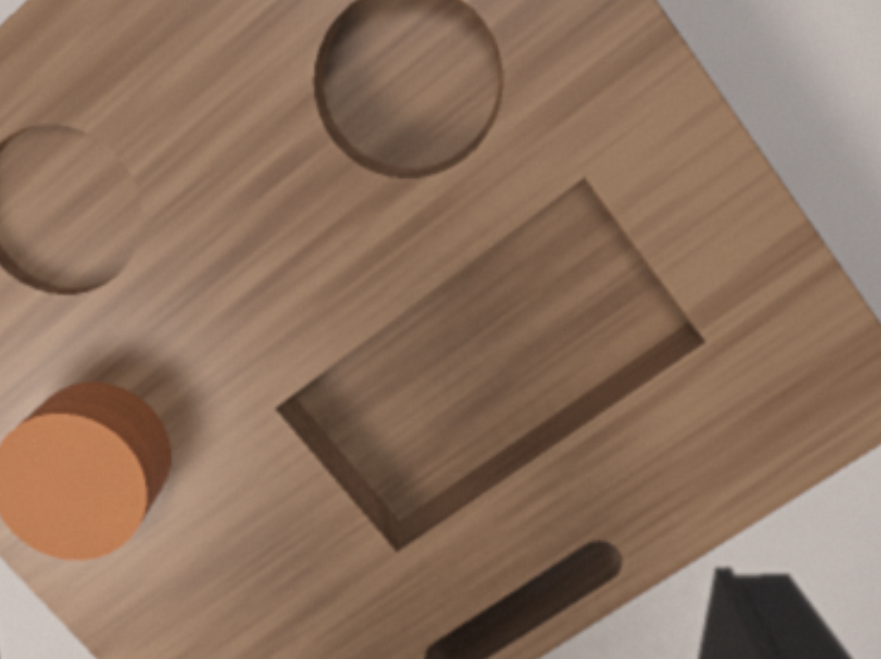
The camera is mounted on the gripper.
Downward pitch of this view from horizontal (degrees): 74
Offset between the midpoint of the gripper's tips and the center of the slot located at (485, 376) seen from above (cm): 2.7
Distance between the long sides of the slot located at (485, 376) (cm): 4.5
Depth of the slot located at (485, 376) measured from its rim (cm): 1.6
